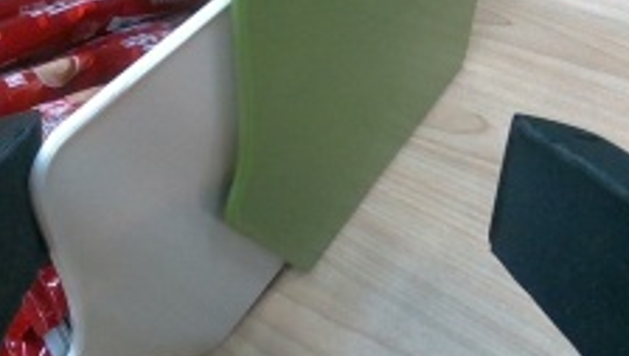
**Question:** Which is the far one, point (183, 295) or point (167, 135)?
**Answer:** Point (183, 295)

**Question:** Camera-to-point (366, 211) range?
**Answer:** About 22 cm

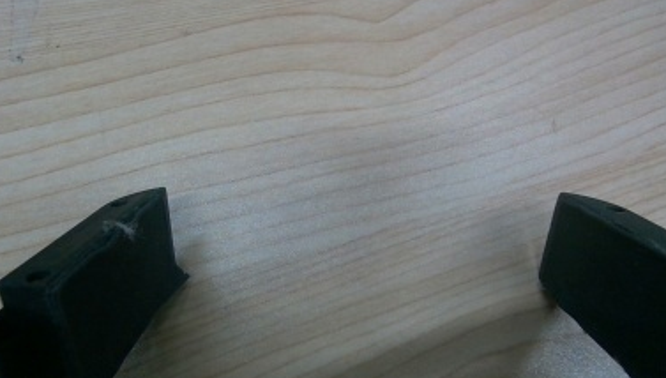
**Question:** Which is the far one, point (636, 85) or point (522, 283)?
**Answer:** Point (636, 85)

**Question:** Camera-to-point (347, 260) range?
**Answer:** About 10 cm

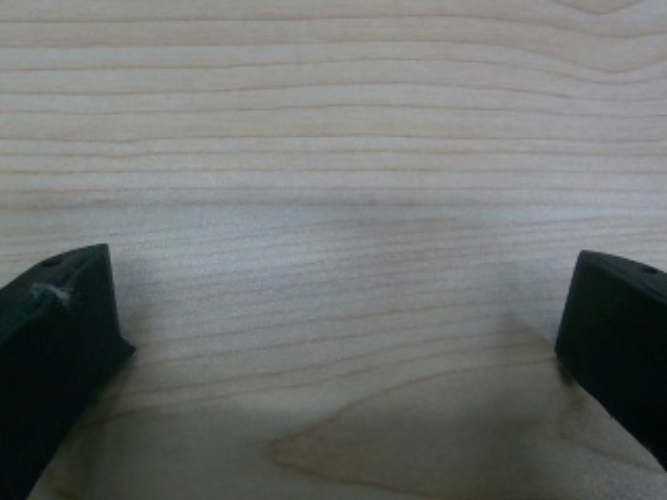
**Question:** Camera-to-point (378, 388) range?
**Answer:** About 9 cm

